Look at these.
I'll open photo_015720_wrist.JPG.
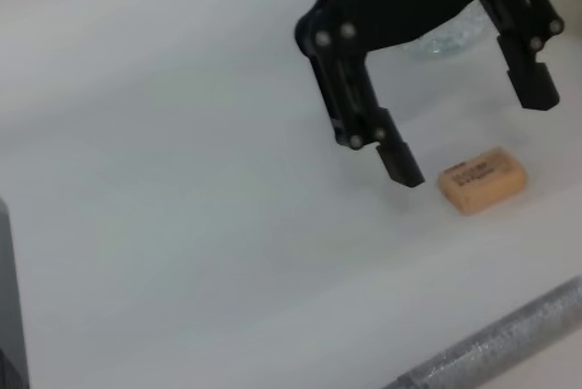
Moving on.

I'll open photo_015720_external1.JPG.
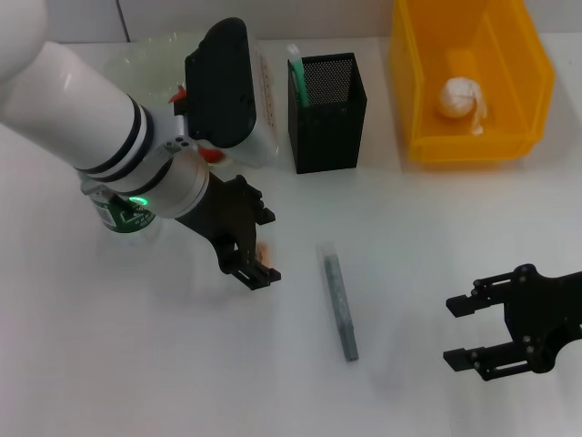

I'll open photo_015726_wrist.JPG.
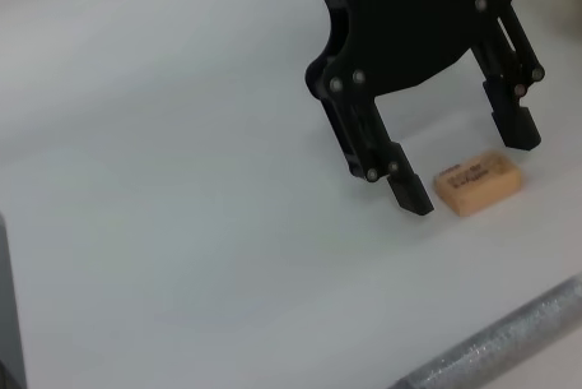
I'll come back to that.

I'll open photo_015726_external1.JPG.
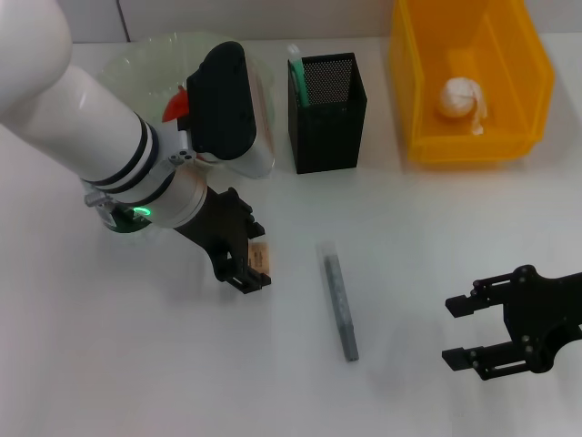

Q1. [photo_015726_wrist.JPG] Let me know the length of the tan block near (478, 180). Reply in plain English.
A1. In the real world, the longest dimension of the tan block near (478, 180) is about 35 mm.

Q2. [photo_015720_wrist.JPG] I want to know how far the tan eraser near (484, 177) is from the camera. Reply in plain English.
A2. The distance from the camera to the tan eraser near (484, 177) is 344 mm.

